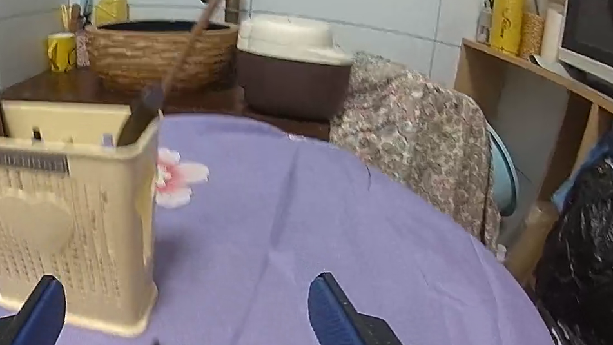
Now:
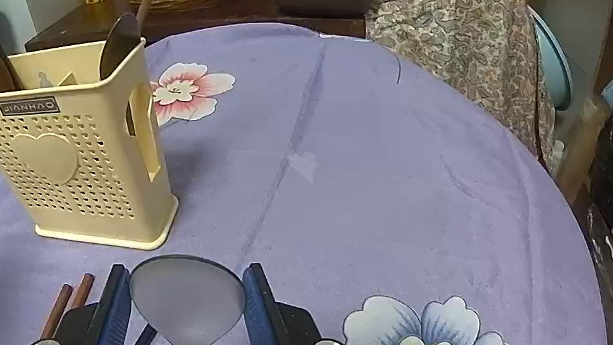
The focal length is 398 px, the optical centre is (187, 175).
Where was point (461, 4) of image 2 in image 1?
[424, 116]
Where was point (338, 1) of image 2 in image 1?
[308, 105]
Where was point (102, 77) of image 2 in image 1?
[121, 146]
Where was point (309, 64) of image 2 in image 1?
[284, 164]
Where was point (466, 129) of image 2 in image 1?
[434, 234]
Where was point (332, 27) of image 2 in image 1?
[299, 129]
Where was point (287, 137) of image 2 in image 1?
[265, 234]
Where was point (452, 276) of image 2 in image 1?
out of view
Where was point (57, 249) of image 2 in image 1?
hidden
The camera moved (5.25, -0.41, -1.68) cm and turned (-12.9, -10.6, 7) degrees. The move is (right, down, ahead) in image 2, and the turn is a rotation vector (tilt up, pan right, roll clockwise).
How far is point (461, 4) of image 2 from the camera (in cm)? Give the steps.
Match in image 1: (424, 116)
Lens distortion: too large to triangulate
Depth ~ 55.0 cm
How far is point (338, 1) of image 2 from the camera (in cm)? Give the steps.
Match in image 1: (308, 105)
Lens distortion: too large to triangulate
Depth ~ 63.4 cm
